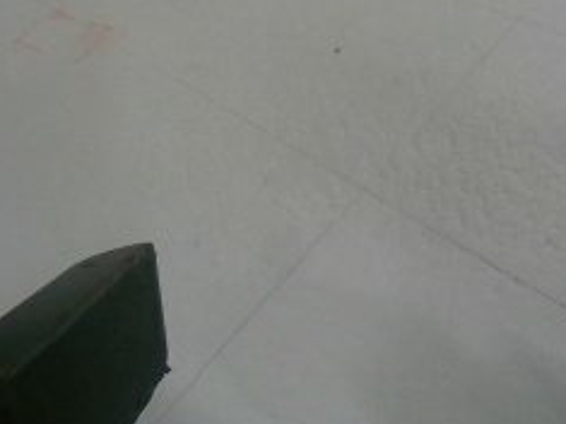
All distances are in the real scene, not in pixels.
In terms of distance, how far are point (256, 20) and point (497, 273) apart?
15.1 centimetres

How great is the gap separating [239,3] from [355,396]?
17.9cm

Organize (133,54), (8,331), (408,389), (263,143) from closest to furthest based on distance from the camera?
(8,331) < (408,389) < (263,143) < (133,54)

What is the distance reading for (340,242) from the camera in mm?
160

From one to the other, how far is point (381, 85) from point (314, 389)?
11.0cm

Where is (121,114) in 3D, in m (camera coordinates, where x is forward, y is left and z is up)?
(0.220, 0.062, 0.038)

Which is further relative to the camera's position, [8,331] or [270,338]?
[270,338]

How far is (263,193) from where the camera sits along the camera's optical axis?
17.9cm

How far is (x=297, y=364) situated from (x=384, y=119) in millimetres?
89

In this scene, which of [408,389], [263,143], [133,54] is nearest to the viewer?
[408,389]

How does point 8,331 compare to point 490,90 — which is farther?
point 490,90

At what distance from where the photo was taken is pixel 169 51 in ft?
0.765

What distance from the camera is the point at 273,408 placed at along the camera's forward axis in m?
0.140

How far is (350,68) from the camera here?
0.199 m

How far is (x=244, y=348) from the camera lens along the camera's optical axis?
0.152 m

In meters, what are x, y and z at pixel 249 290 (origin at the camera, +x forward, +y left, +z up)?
(0.161, 0.009, -0.024)

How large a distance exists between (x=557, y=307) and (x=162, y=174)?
138 mm

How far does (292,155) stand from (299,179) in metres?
0.011

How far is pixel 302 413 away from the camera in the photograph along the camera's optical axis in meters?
0.137

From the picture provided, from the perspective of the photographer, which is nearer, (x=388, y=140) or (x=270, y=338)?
(x=270, y=338)

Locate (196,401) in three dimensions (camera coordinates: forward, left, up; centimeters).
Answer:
(14.8, 2.3, -5.2)

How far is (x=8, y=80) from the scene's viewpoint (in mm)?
252

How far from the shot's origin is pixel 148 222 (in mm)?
186
